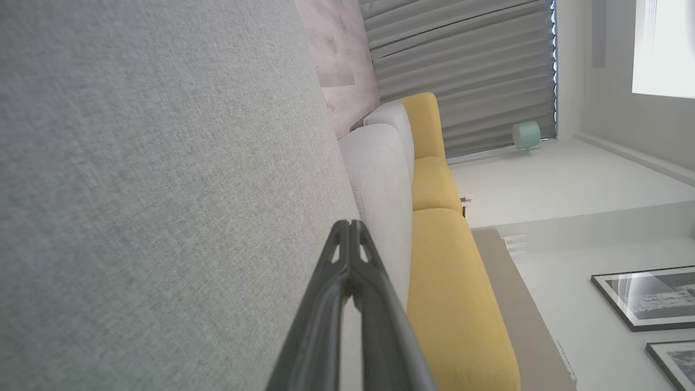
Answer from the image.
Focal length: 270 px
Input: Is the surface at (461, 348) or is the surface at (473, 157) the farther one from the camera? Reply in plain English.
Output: The surface at (473, 157) is more distant.
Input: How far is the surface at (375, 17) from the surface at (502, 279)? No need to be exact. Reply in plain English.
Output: 3.1 metres
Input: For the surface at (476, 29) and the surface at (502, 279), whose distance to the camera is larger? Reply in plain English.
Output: That would be the surface at (476, 29).
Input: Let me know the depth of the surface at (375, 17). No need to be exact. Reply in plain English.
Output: Depth: 3.1 metres.
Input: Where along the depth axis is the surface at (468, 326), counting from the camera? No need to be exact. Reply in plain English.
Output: The camera is 0.9 metres from the surface at (468, 326).
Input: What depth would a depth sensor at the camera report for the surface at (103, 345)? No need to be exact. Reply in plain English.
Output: Somewhere near 0.1 metres.
